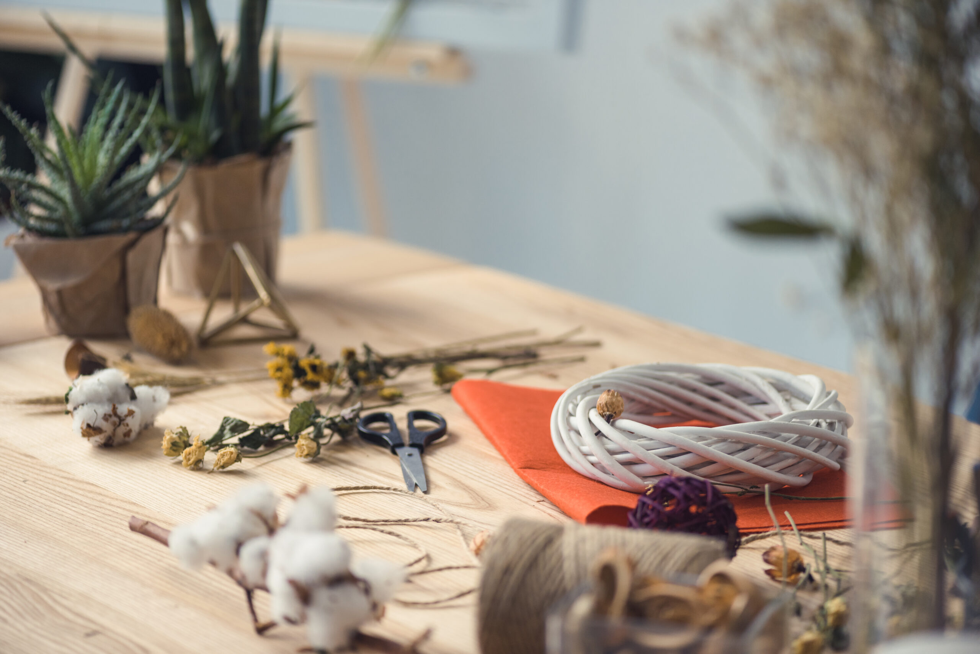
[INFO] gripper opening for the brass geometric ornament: 10 cm
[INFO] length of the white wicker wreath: 23 cm
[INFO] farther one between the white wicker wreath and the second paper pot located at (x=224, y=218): The second paper pot
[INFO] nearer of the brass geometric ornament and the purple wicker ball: The purple wicker ball
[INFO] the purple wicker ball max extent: 7 cm
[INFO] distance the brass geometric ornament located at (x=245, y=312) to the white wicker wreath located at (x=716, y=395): 51 cm
